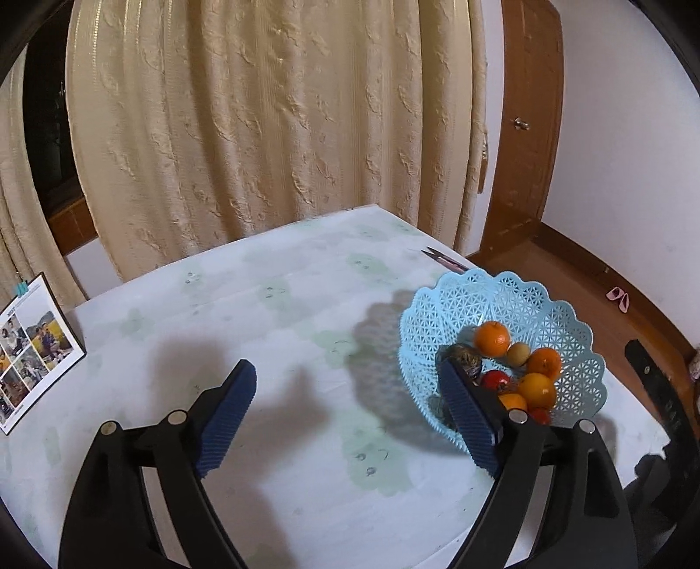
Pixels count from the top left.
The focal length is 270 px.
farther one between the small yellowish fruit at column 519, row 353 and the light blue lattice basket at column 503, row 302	the light blue lattice basket
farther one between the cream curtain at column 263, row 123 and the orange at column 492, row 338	the cream curtain
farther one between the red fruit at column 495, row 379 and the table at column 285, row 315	the table
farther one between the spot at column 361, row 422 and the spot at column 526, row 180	the spot at column 526, row 180
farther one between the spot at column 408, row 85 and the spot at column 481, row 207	the spot at column 481, row 207
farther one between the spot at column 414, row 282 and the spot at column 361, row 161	the spot at column 361, row 161
